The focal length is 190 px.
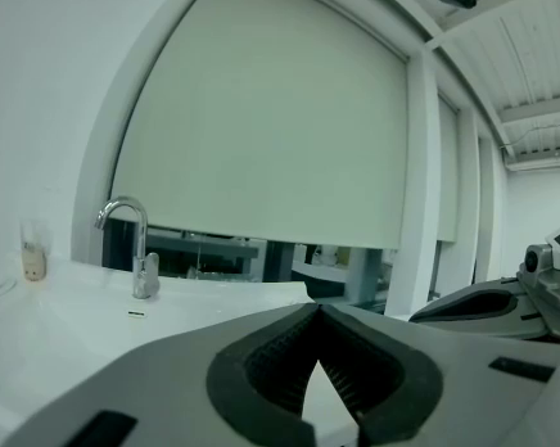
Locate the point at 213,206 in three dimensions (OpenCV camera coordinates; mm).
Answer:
(-248, -63, 718)

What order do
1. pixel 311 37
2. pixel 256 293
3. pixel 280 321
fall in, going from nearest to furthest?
pixel 280 321 → pixel 256 293 → pixel 311 37

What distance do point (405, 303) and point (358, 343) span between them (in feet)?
4.04

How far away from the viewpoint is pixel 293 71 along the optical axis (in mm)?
749

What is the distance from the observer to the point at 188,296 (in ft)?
1.69

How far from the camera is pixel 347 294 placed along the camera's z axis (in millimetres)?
1451

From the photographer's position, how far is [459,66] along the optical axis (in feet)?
2.95

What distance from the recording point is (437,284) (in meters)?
1.50

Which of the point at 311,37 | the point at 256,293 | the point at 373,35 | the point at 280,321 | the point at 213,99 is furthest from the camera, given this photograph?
the point at 373,35

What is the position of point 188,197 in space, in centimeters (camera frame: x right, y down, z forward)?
(-33.5, -9.2, 68.4)

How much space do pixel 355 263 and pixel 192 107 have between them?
1.41 m

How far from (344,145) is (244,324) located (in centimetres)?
95.9

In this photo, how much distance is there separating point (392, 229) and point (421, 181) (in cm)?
34.9

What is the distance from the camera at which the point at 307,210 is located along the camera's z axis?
0.84 meters

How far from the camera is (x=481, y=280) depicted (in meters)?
1.54

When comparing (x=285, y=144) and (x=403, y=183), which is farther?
(x=403, y=183)

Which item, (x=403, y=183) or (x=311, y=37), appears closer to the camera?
(x=311, y=37)

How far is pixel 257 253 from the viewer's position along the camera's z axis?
132.1cm

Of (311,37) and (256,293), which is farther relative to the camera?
(311,37)

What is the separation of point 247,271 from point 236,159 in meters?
0.81

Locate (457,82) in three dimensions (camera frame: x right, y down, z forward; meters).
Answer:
(1.557, -1.281, 1.028)

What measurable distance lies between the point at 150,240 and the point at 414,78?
2.08m

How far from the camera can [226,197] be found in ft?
2.39
